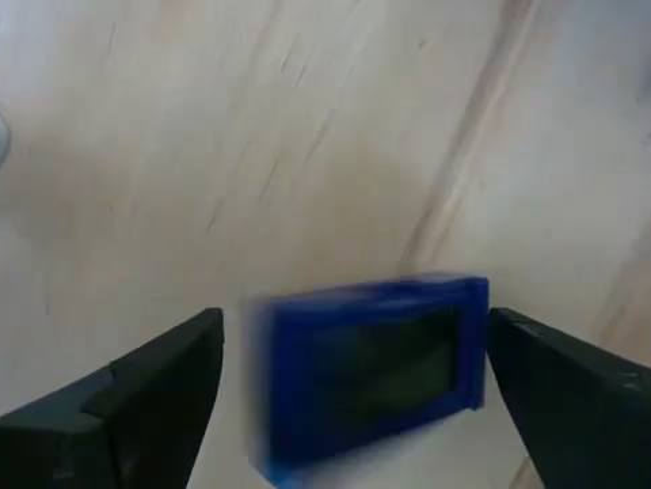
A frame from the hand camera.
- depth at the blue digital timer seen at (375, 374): 0.107 m
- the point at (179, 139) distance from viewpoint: 0.121 m
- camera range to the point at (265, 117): 0.120 m
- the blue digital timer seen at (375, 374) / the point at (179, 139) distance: 0.081 m
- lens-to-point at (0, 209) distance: 0.123 m
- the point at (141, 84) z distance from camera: 0.119 m
